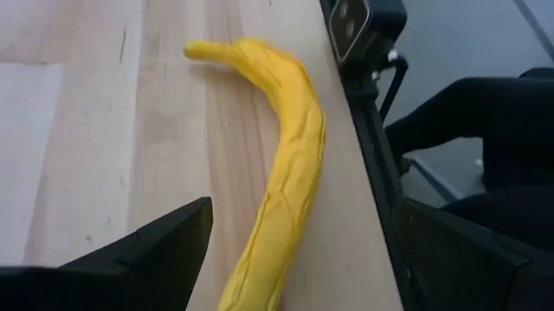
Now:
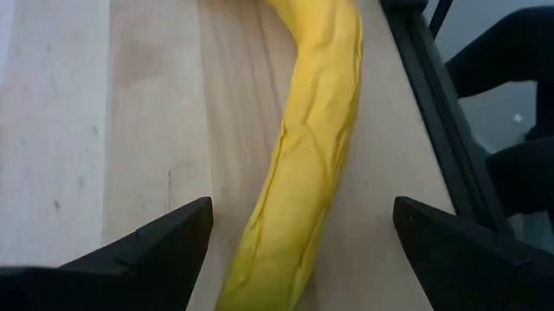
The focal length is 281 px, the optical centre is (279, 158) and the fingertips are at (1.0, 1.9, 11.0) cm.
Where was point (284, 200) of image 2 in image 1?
[265, 244]
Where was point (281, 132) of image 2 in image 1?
[265, 196]
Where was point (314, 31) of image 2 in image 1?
[292, 126]
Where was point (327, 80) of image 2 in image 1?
[298, 163]
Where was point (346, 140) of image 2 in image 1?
[309, 205]
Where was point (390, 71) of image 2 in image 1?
[348, 145]
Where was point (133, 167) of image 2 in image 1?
[151, 212]
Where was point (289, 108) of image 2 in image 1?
[272, 179]
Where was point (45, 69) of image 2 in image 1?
[82, 128]
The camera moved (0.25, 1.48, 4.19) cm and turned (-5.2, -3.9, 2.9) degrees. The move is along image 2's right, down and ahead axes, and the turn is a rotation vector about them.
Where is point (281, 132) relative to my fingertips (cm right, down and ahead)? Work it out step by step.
Same point in image 1: (265, 196)
Lens distortion: small
With the camera's turn undone = (265, 196) rotated by (5.2, 3.9, -2.9) degrees = (285, 170)
Parallax in y = 170 - 132 = 38 px
Pixels from centre = 170 - 158 = 12 px
Depth = (focal length * move down - pixels from centre * move ahead) / parallax = (281 * 1.48 - 12 * 4.19) / 38 = (415.88 - 50.28) / 38 = 365.6 / 38 = 9.6 cm
Right of the camera = (x - centre x) * depth / focal length = (281 - 279) * 9.6 / 281 = 0.1 cm
Down from the camera = (y - centre y) * depth / focal length = (132 - 158) * 9.6 / 281 = -0.9 cm
Offset = (right, down, depth) - fingertips = (0.1, -0.9, 9.6) - (1.0, 1.9, 11.0) = (-0.9, -2.8, -1.4) cm
If I closed now, would that point be between the fingertips? no
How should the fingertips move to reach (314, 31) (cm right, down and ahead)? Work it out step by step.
Same point in image 1: (292, 126)
Lens distortion: small
With the camera's turn undone = (292, 126) rotated by (5.2, 3.9, -2.9) degrees = (309, 98)
Parallax in y = 98 - 31 = 67 px
Pixels from centre = 98 - 158 = -60 px
Depth = (focal length * move down - pixels from centre * move ahead) / parallax = (281 * 1.48 - (-60) * 4.19) / 67 = (415.88 - (-251.4)) / 67 = 667.28 / 67 = 10.0 cm
Right of the camera = (x - centre x) * depth / focal length = (314 - 279) * 10.0 / 281 = 1.2 cm
Down from the camera = (y - centre y) * depth / focal length = (31 - 158) * 10.0 / 281 = -4.5 cm
Offset = (right, down, depth) - fingertips = (1.2, -4.5, 10.0) - (1.0, 1.9, 11.0) = (0.2, -6.4, -1.0) cm
If I closed now, would that point be between the fingertips? no
